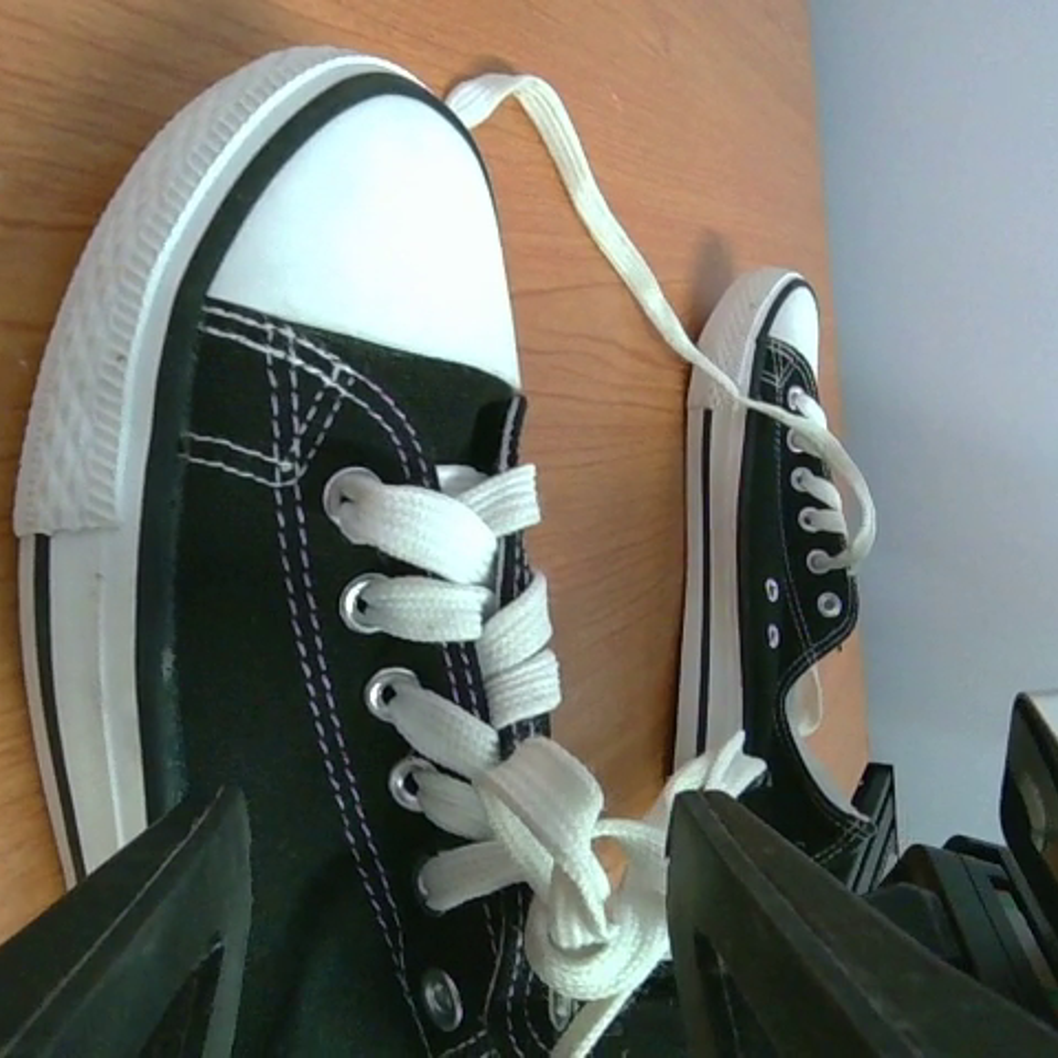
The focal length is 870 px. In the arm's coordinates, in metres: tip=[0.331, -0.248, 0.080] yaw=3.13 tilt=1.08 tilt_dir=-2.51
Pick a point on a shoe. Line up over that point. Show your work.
Shoe: pixel (774, 600)
Going straight down, the gripper lands at: (96, 785)
Error right in the picture ≈ 0.261 m
Error up in the picture ≈ 0.038 m
Picture right, in the arm's axes = (cos(yaw), sin(yaw)) = (cos(3.13), sin(3.13)) = (-1.000, 0.012)
Picture up, in the arm's axes = (-sin(yaw), cos(yaw)) = (-0.012, -1.000)
Move = error right × picture right + error up × picture up = 0.261 × (-1.000, 0.012) + 0.038 × (-0.012, -1.000) = (-0.261, -0.035) m
Goal = tip + move = (0.331, -0.248) + (-0.261, -0.035) = (0.070, -0.283) m
Length of the move = √((-0.261)² + (-0.035)²) = 0.263 m
Lined up before the move (within 0.02 m)? 0.263 ≥ 0.02, so no
